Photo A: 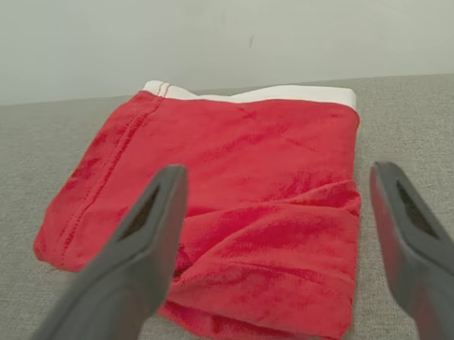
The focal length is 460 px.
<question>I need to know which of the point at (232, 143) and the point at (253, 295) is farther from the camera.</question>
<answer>point at (232, 143)</answer>
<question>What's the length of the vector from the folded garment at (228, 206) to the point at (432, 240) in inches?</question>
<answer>6.1</answer>
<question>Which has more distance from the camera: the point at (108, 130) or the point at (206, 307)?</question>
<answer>point at (108, 130)</answer>
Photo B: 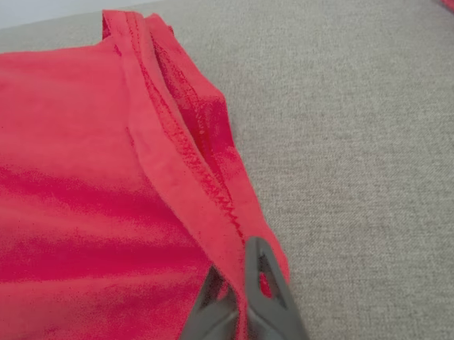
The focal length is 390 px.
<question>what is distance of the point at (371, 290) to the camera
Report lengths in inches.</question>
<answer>5.1</answer>
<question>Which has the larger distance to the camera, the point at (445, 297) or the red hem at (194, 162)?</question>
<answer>red hem at (194, 162)</answer>
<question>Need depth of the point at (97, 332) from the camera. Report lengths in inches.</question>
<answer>5.3</answer>
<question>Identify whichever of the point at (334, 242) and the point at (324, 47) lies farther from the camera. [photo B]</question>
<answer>point at (324, 47)</answer>
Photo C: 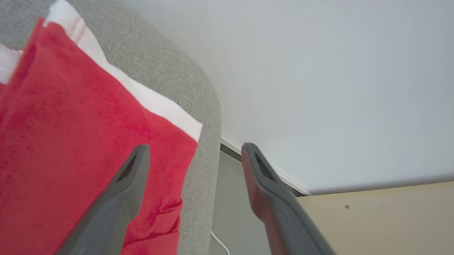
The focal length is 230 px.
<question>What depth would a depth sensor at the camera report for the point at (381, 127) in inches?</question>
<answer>20.4</answer>
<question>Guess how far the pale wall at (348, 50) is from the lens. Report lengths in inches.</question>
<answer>15.2</answer>
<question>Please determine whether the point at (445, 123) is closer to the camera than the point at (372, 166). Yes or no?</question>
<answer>yes</answer>
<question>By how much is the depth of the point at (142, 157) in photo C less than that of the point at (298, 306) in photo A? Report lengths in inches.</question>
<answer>3.9</answer>
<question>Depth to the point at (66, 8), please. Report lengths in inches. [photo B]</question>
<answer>24.8</answer>
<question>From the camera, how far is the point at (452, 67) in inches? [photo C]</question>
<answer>15.4</answer>
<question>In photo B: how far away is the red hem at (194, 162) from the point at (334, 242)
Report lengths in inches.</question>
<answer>2.5</answer>
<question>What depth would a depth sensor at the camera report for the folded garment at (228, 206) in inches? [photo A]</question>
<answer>9.1</answer>
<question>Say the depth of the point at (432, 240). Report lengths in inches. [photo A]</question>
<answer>3.2</answer>
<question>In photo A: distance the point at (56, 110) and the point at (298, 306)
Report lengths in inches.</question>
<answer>15.7</answer>
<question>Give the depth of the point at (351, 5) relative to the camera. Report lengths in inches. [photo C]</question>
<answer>13.0</answer>
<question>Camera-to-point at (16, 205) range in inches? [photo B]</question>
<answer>6.2</answer>
